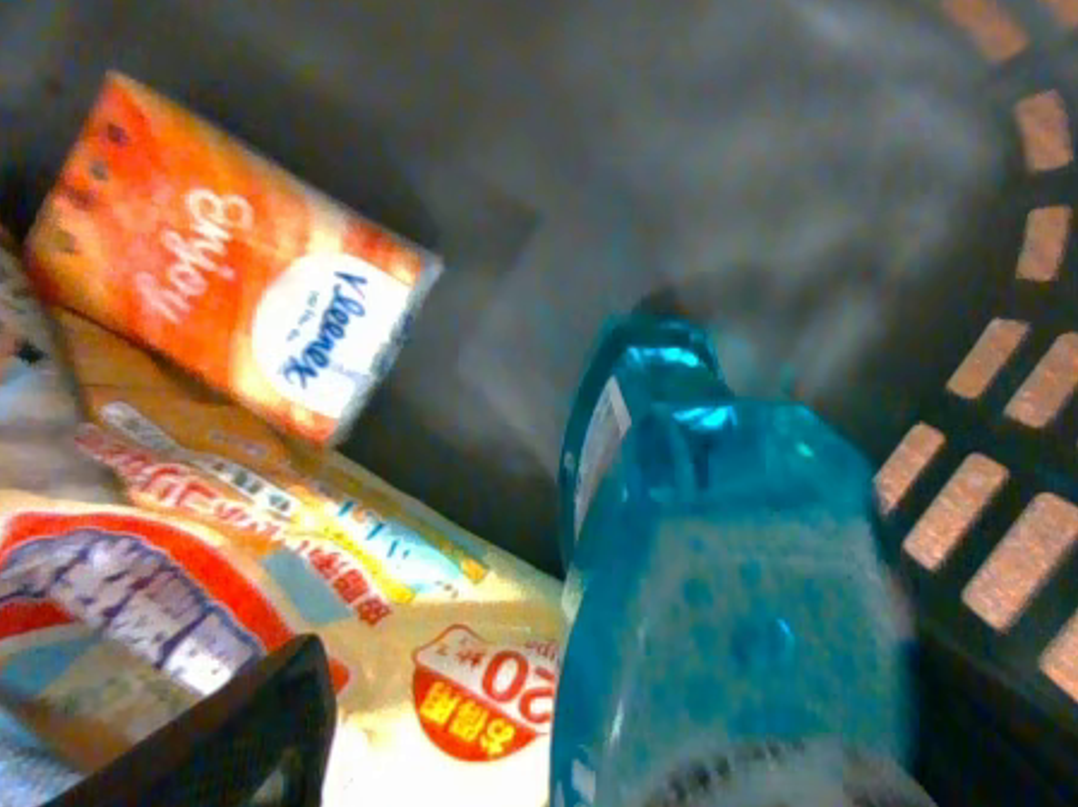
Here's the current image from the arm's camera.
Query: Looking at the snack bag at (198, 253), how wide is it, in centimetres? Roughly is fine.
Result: 5 cm
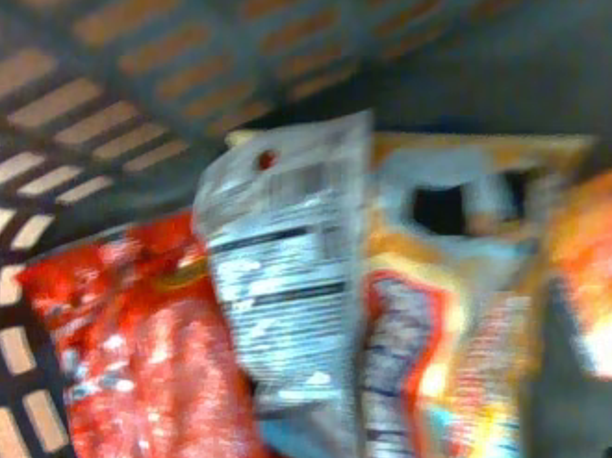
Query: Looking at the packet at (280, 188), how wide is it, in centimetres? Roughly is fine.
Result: 5 cm
